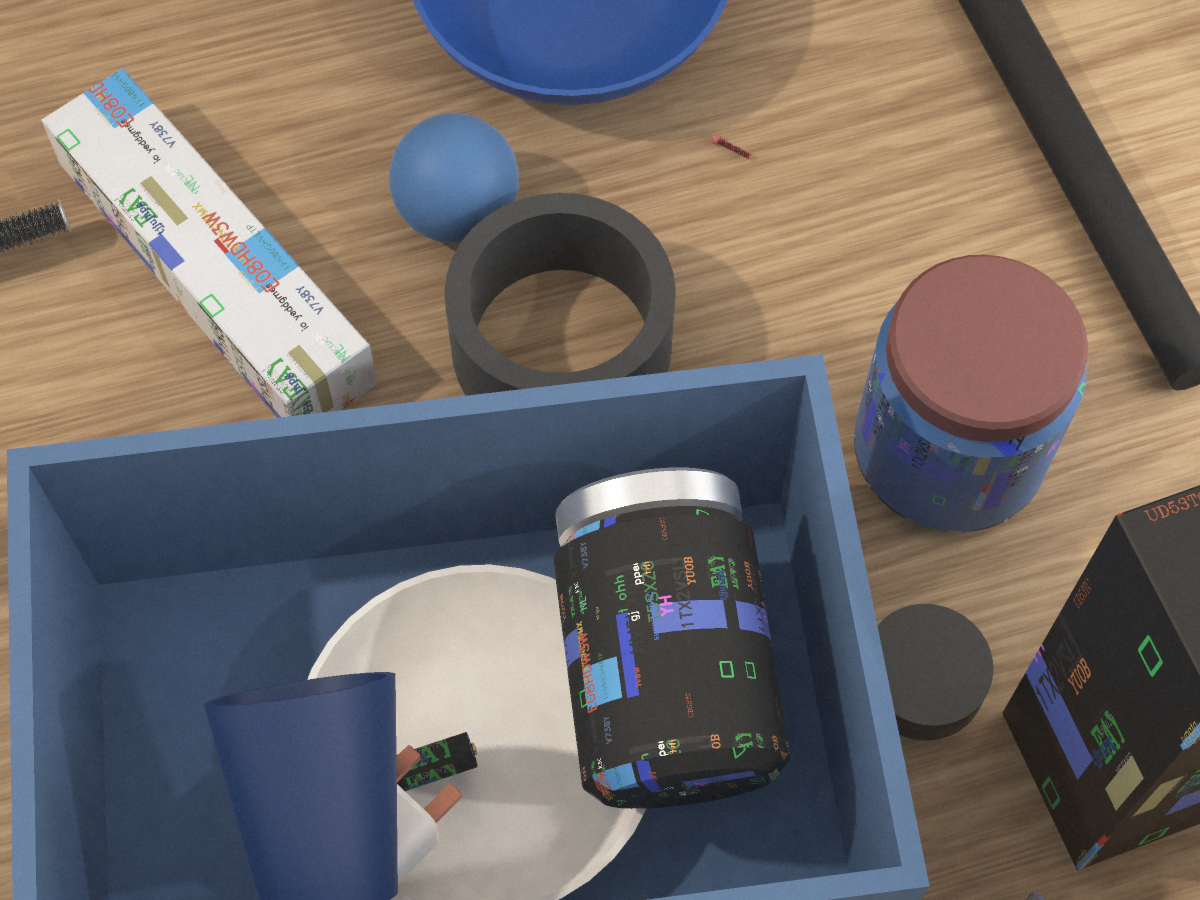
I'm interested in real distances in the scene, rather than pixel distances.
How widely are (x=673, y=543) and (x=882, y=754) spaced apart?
4.17 inches

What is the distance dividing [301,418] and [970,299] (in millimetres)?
260

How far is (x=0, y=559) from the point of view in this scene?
86.5 cm

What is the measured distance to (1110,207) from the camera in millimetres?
910

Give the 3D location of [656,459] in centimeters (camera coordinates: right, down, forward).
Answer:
(2.2, 0.4, 81.8)

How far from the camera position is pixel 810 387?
0.766 metres

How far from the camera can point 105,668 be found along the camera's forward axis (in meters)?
0.842

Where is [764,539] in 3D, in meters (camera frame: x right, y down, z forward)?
(0.068, 0.037, 0.867)

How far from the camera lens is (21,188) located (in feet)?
3.089

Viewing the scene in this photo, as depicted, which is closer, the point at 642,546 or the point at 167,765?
the point at 642,546

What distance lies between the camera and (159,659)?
84.3cm

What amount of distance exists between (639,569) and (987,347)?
166 millimetres

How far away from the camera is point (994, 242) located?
3.055 feet

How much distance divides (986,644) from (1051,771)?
0.058 metres

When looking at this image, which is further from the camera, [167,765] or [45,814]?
[167,765]

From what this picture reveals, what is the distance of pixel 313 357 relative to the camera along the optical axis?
0.864 m

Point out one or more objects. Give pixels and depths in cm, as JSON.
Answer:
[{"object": "box", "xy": [210, 251], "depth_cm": 88.5}, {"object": "ball", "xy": [451, 175], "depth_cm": 88.3}]

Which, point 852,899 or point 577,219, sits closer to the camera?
point 852,899
